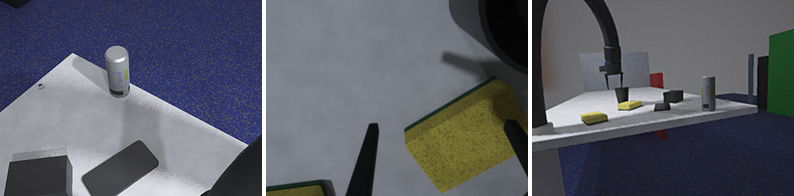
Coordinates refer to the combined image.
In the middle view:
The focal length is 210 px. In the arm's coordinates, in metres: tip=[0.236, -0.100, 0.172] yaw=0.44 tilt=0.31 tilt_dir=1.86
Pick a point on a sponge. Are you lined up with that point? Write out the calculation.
Sponge: pixel (466, 134)
Spot straight below the gripper: (419, 70)
Error right in the image ≈ 0.040 m
Error up in the image ≈ -0.054 m
Image right, in the arm's axes = (cos(yaw), sin(yaw)) = (cos(0.44), sin(0.44)) = (0.905, 0.426)
Image up, in the arm's axes = (-sin(yaw), cos(yaw)) = (-0.426, 0.905)
Move = error right × image right + error up × image up = 0.040 × (0.905, 0.426) + (-0.054) × (-0.426, 0.905) = (0.059, -0.032) m
Target = tip + move = (0.236, -0.100) + (0.059, -0.032) = (0.295, -0.132) m
Length of the move = √(0.059² + (-0.032)²) = 0.067 m
Lined up (within 0.02 m)? 0.067 ≥ 0.02, so no
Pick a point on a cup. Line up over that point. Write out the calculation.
Cup: pixel (515, 10)
Spot straight below the gripper: (419, 70)
Error right in the image ≈ 0.080 m
Error up in the image ≈ 0.052 m
Image right, in the arm's axes = (cos(yaw), sin(yaw)) = (cos(0.44), sin(0.44)) = (0.905, 0.426)
Image up, in the arm's axes = (-sin(yaw), cos(yaw)) = (-0.426, 0.905)
Move = error right × image right + error up × image up = 0.080 × (0.905, 0.426) + 0.052 × (-0.426, 0.905) = (0.050, 0.081) m
Target = tip + move = (0.236, -0.100) + (0.050, 0.081) = (0.286, -0.019) m
Length of the move = √(0.050² + 0.081²) = 0.095 m
Lined up to begin with (within 0.02 m)? 0.095 ≥ 0.02, so no
